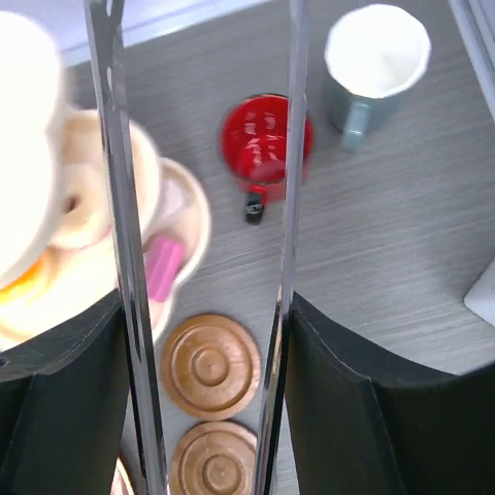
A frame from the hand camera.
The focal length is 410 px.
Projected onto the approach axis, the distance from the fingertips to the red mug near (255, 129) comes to twenty-nine centimetres.
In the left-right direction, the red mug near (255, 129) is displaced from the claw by five centimetres right.
